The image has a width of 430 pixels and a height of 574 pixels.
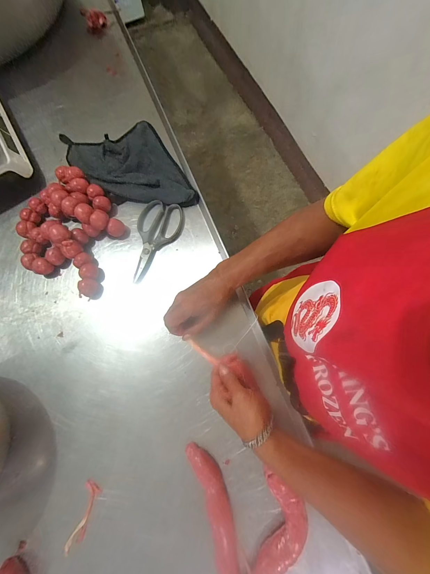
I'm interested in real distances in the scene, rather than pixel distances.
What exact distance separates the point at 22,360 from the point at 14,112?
2.085ft

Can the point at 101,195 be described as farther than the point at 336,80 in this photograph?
No

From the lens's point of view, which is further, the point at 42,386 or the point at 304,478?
the point at 42,386

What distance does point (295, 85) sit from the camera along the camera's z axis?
3.815 ft

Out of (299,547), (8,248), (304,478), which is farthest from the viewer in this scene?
(8,248)

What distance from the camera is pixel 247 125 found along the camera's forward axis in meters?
1.58

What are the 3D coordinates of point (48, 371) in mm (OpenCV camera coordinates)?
(-324, 165, 470)

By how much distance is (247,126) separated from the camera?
1579 millimetres

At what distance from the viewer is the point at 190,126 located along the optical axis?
156.7 cm

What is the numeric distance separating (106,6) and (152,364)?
1122 mm

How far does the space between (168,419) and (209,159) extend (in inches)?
59.78

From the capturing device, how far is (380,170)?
283 millimetres

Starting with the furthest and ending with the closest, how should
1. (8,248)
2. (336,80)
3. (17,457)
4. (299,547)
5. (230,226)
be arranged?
(230,226) → (336,80) → (8,248) → (17,457) → (299,547)

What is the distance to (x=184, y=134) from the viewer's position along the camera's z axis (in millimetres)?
1539

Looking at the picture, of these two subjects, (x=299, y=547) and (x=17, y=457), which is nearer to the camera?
(x=299, y=547)

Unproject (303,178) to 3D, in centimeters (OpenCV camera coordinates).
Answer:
(52.4, -64.4, 143.5)

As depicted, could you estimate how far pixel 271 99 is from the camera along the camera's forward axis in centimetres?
139.5

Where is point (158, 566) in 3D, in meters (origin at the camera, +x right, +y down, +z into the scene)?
(-0.090, 0.446, 0.385)

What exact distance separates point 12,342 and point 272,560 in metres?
0.59

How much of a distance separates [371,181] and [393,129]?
98.0 centimetres

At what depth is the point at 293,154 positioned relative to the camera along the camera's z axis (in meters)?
1.43

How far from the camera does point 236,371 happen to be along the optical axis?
37.8 cm

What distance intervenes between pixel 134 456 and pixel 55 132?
0.77 metres
